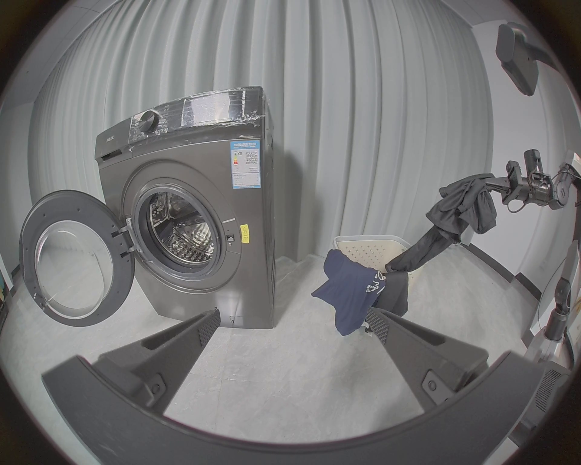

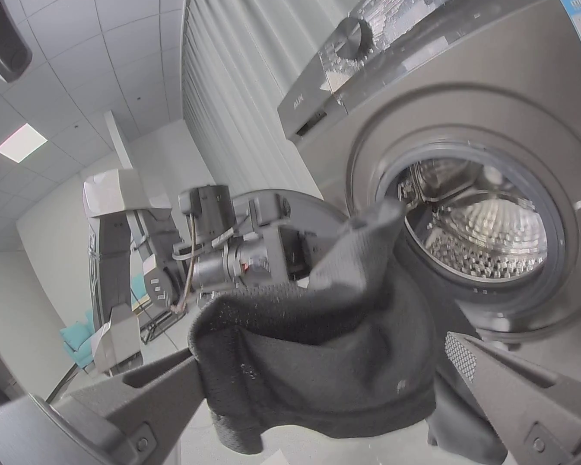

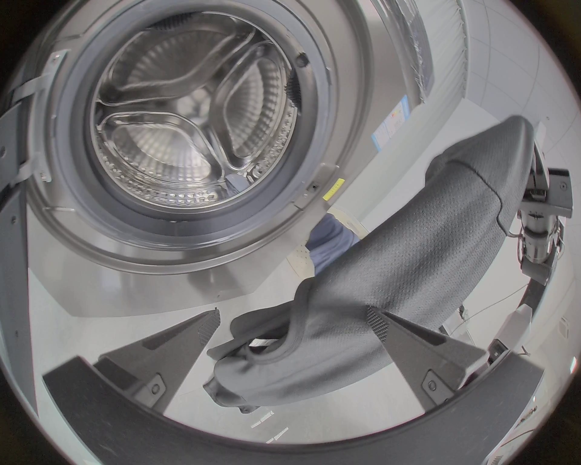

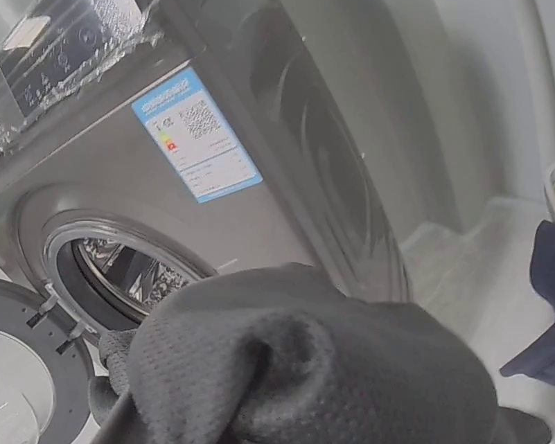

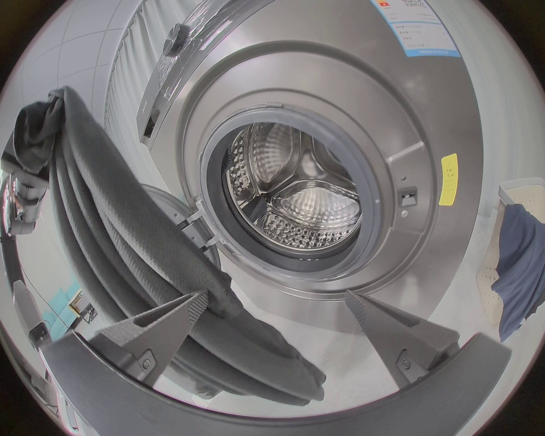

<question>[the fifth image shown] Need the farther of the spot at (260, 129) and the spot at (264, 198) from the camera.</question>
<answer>The spot at (264, 198)</answer>
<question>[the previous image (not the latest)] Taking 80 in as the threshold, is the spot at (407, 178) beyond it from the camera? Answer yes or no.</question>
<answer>No</answer>
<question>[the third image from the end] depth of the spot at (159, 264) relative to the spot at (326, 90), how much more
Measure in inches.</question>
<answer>About 3.0 in</answer>
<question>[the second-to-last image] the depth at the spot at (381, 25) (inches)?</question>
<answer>About 26.5 in</answer>
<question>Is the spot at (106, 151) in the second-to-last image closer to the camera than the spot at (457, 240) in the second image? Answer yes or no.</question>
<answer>Yes</answer>
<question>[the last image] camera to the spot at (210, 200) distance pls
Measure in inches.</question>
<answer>About 12.0 in</answer>
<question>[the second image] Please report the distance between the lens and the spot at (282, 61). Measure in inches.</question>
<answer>About 41.8 in</answer>
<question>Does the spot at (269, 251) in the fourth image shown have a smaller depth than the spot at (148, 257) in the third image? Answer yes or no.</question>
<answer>No</answer>
